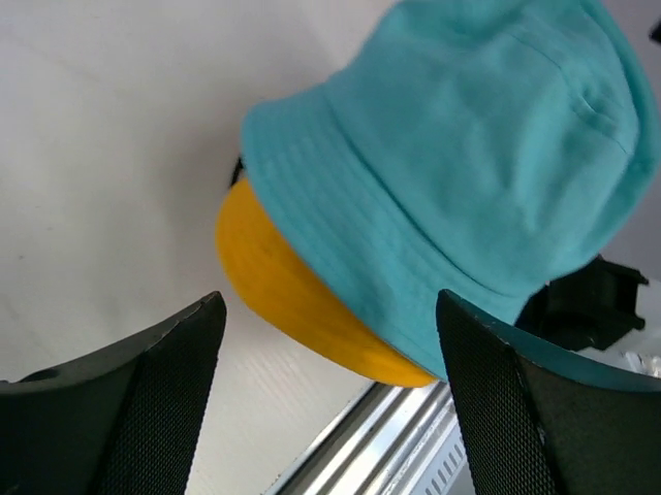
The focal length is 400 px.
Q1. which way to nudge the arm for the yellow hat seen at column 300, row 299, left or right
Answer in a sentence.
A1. The yellow hat seen at column 300, row 299 is positioned to the gripper's left.

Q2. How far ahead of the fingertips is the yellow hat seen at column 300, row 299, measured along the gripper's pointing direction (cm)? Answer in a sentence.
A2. Ignoring sideways offset, the yellow hat seen at column 300, row 299 is ahead of the fingertips along the gripper's pointing direction by 1.8 centimetres.

